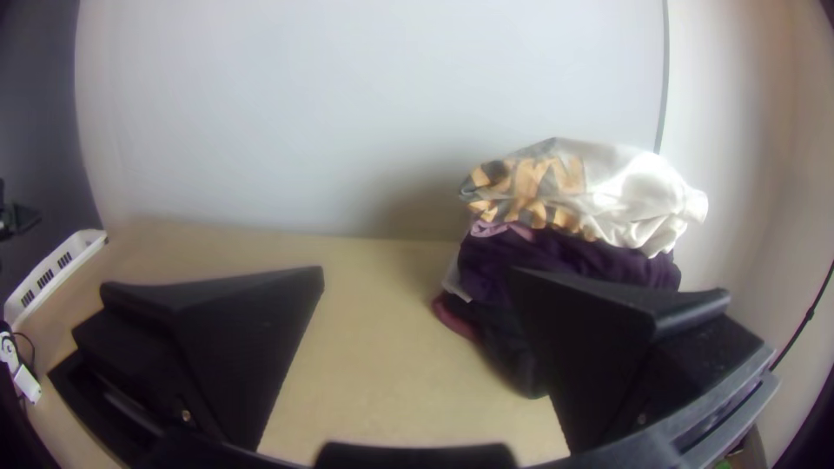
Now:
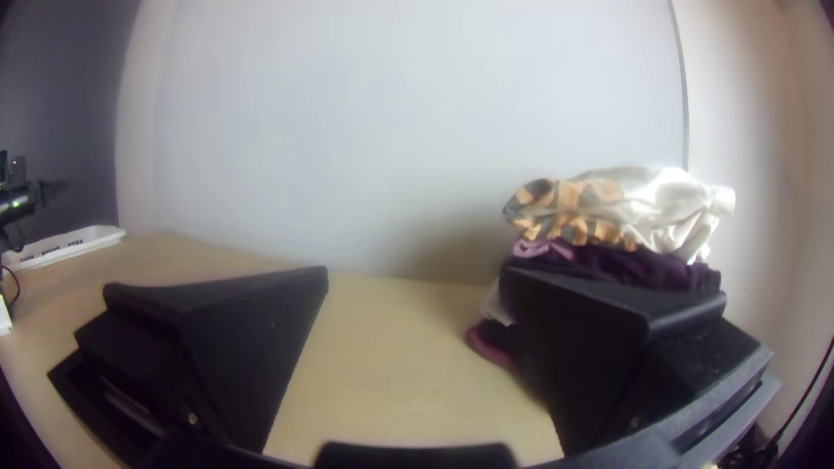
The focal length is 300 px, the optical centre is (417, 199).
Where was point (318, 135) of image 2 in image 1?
[270, 100]
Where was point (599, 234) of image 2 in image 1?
[559, 221]
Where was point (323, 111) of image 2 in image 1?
[272, 74]
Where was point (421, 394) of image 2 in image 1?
[394, 373]
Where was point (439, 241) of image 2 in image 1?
[403, 194]
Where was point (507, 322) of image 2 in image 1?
[468, 299]
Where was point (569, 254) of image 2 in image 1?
[528, 235]
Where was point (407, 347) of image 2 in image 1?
[377, 323]
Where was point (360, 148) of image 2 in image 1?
[314, 108]
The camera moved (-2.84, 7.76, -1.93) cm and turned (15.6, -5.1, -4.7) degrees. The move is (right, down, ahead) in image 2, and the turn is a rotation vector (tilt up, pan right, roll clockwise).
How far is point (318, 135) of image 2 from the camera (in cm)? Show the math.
Same point in image 1: (270, 100)
Lens distortion: too large to triangulate
Estimated depth ≈ 70.8 cm
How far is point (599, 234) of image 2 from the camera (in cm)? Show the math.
Same point in image 1: (559, 221)
Lens distortion: too large to triangulate
Estimated depth ≈ 28.8 cm
